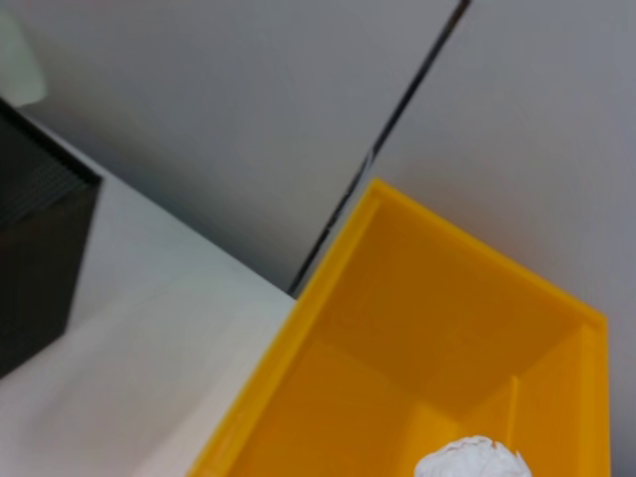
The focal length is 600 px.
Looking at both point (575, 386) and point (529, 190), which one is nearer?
point (575, 386)

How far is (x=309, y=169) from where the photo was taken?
1.239 feet

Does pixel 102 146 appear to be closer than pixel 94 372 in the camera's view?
No

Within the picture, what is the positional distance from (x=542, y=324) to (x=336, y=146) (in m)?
0.154

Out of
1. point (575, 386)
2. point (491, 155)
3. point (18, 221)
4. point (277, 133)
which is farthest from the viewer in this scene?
point (277, 133)

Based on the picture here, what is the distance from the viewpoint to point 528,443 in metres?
0.296

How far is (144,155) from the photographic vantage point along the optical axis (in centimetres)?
41.7

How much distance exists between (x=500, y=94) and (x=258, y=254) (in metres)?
0.198

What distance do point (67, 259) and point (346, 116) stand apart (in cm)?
17.1

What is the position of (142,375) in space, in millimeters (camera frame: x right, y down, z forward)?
(-95, 71, 317)

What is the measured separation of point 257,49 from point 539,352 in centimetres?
23.2

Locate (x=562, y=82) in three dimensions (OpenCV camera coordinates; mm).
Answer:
(117, -77, 299)

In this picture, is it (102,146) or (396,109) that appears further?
(102,146)

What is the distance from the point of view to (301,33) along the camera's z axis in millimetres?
333

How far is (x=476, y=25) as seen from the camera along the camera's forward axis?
29.9 centimetres

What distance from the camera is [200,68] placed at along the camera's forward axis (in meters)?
0.366

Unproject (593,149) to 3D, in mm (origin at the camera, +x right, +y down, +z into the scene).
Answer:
(138, -46, 311)

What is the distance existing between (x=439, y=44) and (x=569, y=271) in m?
0.152

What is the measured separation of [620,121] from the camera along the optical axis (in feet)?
0.981

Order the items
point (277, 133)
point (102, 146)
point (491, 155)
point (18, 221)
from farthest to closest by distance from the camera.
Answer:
point (102, 146) > point (277, 133) > point (491, 155) > point (18, 221)

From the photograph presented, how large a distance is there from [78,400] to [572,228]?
275 millimetres

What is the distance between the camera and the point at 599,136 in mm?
306

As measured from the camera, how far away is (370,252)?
332 millimetres
